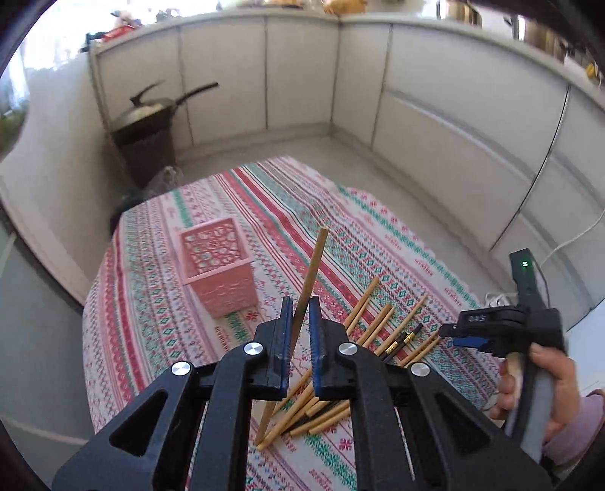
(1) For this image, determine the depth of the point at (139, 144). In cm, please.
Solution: Roughly 65.0 cm.
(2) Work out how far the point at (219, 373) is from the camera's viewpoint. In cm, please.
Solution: About 6.4 cm.
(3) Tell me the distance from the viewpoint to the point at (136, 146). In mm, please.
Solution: Approximately 652 mm.
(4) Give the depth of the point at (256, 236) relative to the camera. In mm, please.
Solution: Roughly 378 mm.
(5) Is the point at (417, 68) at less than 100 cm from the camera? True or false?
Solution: True
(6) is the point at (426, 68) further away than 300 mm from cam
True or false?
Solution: True
